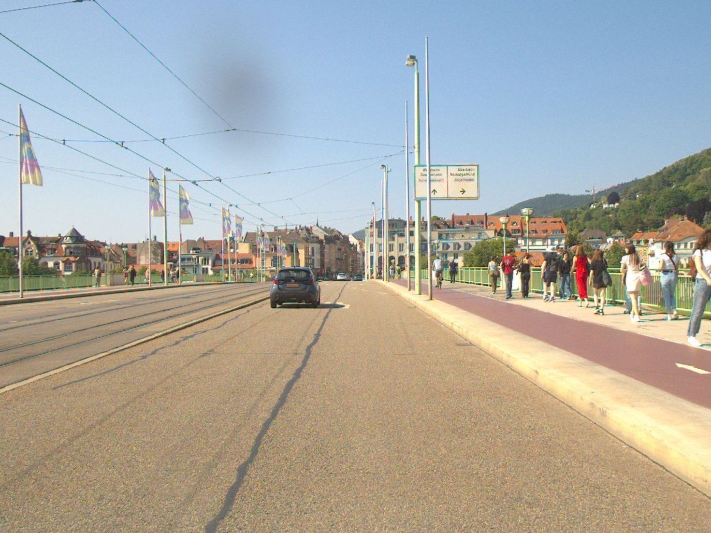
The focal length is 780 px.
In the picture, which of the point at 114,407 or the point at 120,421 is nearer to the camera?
the point at 120,421

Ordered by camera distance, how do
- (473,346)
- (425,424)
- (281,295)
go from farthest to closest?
(281,295)
(473,346)
(425,424)

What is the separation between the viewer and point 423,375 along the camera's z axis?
10719 mm

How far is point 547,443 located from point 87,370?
6954mm

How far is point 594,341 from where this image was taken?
1244 cm

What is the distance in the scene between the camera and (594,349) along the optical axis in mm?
11404

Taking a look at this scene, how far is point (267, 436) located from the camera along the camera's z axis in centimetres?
697

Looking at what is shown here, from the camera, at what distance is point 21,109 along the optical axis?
4255cm

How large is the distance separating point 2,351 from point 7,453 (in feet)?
26.9

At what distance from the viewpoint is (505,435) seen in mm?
6943

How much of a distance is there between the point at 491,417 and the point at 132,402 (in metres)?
3.84

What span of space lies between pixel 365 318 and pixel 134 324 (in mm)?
6091

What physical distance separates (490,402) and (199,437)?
3272 millimetres

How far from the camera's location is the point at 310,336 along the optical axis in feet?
53.6

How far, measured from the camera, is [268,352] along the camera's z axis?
13359mm

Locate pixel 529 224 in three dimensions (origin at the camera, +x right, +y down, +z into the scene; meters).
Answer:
(7.65, -1.75, 34.00)

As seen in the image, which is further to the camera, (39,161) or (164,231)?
(164,231)

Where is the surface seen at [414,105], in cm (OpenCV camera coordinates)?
(279, -725, 3672)

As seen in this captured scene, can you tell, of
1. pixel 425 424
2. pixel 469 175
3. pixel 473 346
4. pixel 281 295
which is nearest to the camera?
pixel 425 424

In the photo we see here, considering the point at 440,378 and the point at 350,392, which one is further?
the point at 440,378

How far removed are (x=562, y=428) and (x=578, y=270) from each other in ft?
52.7

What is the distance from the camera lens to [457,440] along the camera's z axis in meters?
6.74

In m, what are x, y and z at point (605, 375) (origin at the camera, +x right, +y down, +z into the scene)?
(2.92, 1.21, 9.04)
